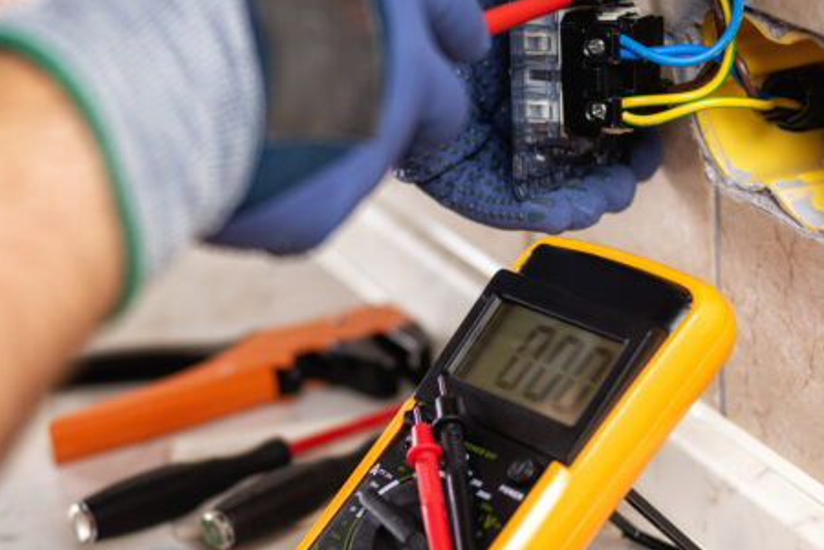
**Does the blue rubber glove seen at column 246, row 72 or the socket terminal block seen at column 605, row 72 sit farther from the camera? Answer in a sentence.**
The socket terminal block is the more distant one.

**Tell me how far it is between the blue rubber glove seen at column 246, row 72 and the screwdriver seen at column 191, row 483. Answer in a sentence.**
My estimate is 0.319 m.

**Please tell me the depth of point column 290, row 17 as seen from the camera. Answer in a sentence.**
That's 0.580 m.

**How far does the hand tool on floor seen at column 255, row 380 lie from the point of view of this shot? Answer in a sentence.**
It's roughly 0.966 m from the lens.

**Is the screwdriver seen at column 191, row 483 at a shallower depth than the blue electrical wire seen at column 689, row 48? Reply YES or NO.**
NO

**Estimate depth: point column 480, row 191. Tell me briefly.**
0.775 m, roughly.

